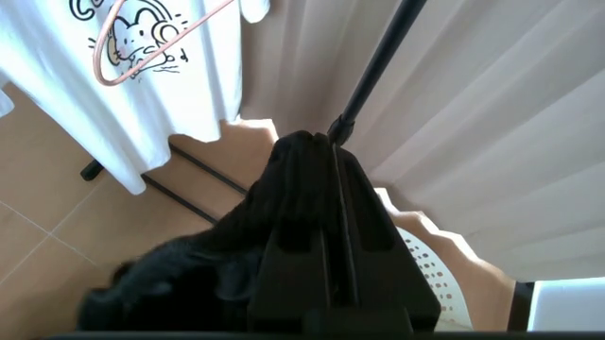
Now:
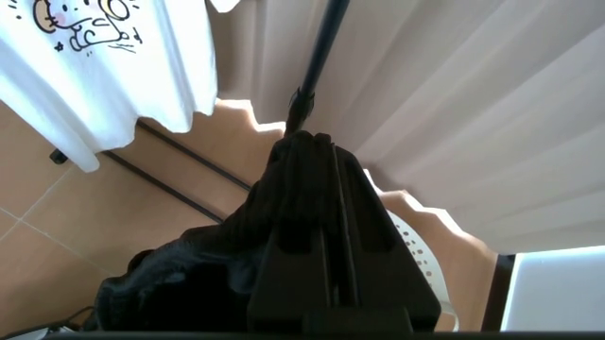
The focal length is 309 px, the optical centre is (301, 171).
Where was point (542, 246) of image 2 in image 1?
[562, 273]
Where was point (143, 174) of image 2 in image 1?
[167, 192]
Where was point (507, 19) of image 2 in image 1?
[526, 54]
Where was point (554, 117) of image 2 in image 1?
[573, 145]
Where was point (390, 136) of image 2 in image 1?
[409, 160]
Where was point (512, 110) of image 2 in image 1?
[531, 138]
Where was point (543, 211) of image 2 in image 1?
[562, 237]
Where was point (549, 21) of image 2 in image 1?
[567, 57]
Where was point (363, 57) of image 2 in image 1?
[385, 85]
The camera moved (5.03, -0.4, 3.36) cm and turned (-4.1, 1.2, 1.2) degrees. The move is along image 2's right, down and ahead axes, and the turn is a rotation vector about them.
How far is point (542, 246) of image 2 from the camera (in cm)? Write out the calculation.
Same point in image 1: (562, 273)
Lens distortion: small
Corrected for the turn = (562, 273) rotated by (4.1, -1.2, -1.2) degrees = (548, 242)
Parallax in x = 548 - 542 = 6 px, too small to triangulate
Depth ~ 110.6 cm
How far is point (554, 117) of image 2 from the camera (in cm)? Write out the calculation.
Same point in image 1: (573, 145)
Lens distortion: small
Corrected for the turn = (573, 145) rotated by (4.1, -1.2, -1.2) degrees = (563, 118)
Parallax in x = 563 - 554 = 9 px, too small to triangulate
Depth ~ 68.4 cm
